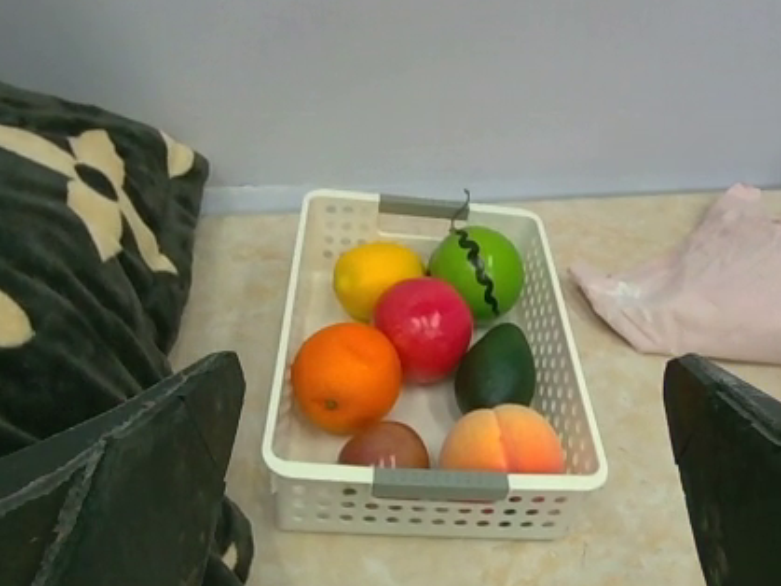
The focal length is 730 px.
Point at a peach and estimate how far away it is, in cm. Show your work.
Pixel: (507, 437)
Edges: (446, 438), (558, 438)
Size in the image = 558 − 446 = 112 px
True size ≈ 7.3 cm
Distance from the camera = focal length × true size / size in the image = 730 × 7.3 / 112 = 47.6 cm
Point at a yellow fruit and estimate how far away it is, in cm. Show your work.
Pixel: (368, 269)
Edges: (339, 300), (404, 246)
Size in the image = √((404 − 339)² + (300 − 246)²) = 85 px
True size ≈ 7.1 cm
Distance from the camera = focal length × true size / size in the image = 730 × 7.1 / 85 = 61.0 cm
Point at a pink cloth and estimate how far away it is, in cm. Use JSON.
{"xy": [744, 286], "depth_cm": 66.5}
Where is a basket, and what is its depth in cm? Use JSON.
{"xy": [321, 497], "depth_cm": 44.0}
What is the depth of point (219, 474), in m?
0.139
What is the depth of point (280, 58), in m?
0.675
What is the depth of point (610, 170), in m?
0.888
